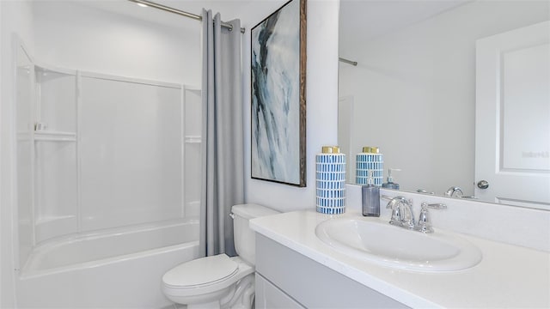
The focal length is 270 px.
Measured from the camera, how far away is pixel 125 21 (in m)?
2.49

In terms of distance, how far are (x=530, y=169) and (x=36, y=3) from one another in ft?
10.4

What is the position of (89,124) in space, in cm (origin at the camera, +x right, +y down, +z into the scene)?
(-161, -27, 236)

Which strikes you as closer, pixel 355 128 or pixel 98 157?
pixel 355 128

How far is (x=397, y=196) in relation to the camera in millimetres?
1069

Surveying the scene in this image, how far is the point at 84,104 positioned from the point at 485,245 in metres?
2.83

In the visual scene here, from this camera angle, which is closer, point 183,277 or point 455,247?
point 455,247

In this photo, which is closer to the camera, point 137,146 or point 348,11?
point 348,11

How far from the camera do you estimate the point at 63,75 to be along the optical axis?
88.1 inches

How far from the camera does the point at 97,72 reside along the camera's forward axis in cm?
238

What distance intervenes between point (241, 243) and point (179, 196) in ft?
4.28

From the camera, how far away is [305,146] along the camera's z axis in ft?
5.09

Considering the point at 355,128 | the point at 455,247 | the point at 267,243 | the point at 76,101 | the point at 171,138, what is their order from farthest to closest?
the point at 171,138, the point at 76,101, the point at 355,128, the point at 267,243, the point at 455,247

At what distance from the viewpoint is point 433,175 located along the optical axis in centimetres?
104

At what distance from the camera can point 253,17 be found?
208cm

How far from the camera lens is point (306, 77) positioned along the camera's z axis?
153 centimetres

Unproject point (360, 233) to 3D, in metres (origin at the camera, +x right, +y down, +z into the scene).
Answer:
(0.34, 0.32, 1.09)

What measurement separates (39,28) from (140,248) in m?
1.99

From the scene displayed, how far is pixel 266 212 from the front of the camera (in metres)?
1.75

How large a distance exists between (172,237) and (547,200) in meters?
2.72

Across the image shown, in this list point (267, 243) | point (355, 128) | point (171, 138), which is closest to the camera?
point (267, 243)

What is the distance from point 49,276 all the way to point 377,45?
2.12 meters

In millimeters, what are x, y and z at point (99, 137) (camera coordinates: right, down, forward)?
(-1553, -148, 2398)
